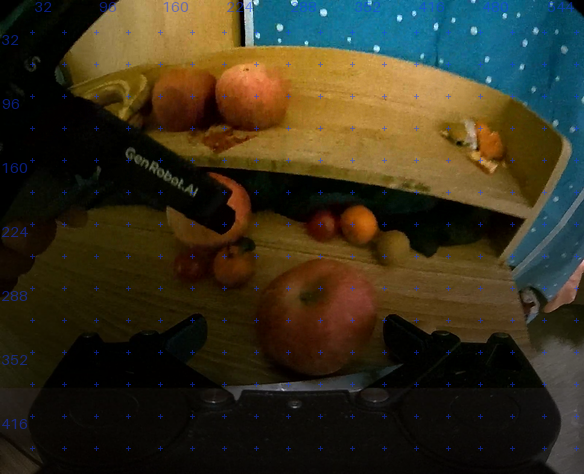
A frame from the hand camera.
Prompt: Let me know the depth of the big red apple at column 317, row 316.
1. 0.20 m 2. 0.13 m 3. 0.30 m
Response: 2

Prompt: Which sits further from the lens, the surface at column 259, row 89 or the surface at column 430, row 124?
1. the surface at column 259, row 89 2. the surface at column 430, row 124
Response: 2

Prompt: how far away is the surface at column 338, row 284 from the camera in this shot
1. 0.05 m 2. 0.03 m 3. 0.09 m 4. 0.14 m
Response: 4

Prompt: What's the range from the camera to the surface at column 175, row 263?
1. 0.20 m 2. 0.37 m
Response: 1

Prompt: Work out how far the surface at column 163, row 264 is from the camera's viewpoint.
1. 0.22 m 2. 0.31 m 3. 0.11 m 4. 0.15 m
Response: 1

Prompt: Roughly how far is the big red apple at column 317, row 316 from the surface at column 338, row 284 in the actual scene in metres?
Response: 0.02 m

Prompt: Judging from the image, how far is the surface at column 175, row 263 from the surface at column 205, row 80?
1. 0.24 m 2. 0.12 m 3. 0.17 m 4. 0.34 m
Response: 3

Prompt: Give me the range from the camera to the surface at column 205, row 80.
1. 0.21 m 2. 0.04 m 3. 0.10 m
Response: 1

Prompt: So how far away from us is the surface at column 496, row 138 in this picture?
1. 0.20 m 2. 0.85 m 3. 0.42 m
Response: 1

